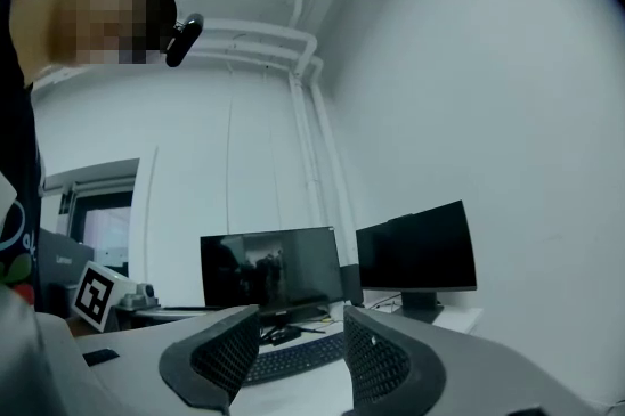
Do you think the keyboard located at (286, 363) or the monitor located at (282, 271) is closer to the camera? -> The keyboard, it seems.
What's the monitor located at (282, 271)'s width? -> Close to 35.3 cm.
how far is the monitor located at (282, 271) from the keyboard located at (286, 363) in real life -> Looks like 36.6 cm.
